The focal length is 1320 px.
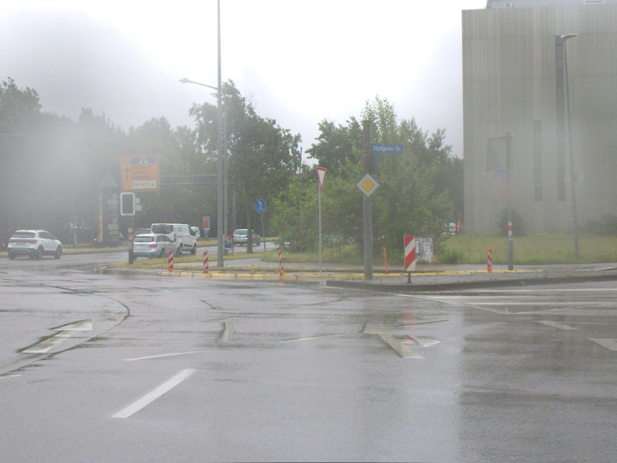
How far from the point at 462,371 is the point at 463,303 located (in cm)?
145

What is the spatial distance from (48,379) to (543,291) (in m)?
17.6

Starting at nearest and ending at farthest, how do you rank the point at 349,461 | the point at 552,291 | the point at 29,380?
the point at 349,461, the point at 29,380, the point at 552,291

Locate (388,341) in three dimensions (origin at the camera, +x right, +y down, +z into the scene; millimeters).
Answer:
(1720, 2345, 28314)

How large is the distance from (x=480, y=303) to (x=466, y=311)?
0.43 m

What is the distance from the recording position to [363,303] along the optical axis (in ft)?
93.0

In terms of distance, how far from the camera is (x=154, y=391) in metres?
10.8

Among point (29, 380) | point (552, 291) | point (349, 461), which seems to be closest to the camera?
point (349, 461)

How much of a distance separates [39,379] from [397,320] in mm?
17376

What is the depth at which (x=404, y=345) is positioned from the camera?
28301 millimetres

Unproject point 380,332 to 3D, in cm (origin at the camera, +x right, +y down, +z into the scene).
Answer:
(155, 215, 2821)

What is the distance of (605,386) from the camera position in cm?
1139

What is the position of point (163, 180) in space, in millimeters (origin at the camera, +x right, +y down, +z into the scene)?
(-6090, -2132, 55637)

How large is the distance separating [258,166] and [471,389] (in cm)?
5101

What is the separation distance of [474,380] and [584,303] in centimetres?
493

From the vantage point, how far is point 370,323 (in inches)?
1220

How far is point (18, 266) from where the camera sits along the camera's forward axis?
70.6 metres

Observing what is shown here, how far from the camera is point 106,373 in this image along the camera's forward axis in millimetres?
11918

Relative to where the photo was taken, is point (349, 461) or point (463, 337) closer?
point (349, 461)

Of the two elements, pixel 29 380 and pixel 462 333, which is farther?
pixel 462 333

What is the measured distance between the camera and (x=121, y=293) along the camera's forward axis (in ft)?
182

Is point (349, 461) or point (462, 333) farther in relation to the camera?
point (462, 333)

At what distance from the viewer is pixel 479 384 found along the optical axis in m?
27.9
